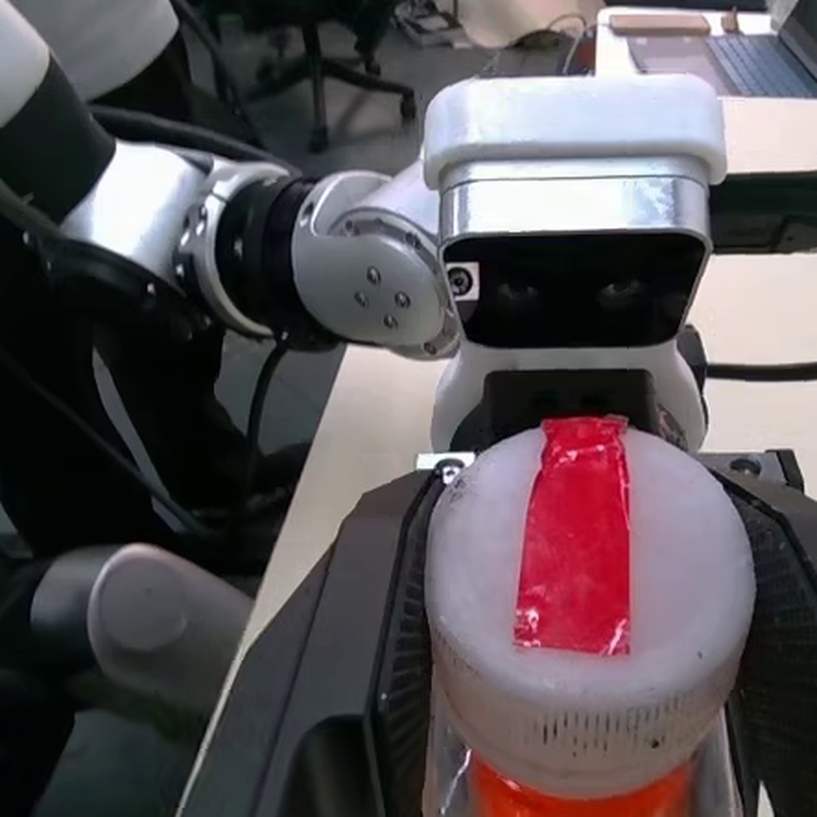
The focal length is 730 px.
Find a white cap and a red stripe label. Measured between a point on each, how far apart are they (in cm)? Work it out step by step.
White cap: pixel (568, 723), depth ≈ 6.9 cm
Red stripe label: pixel (576, 576), depth ≈ 7.3 cm
Gap in the image plane ≈ 1.3 cm
Depth gap = 7.3 − 6.9 = 0.4 cm
Total distance = √(gap in the image plane² + depth gap²) = √(1.3² + 0.4²) = 1.4 cm
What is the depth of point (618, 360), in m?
0.139
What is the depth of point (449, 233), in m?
0.106
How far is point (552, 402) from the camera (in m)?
0.138
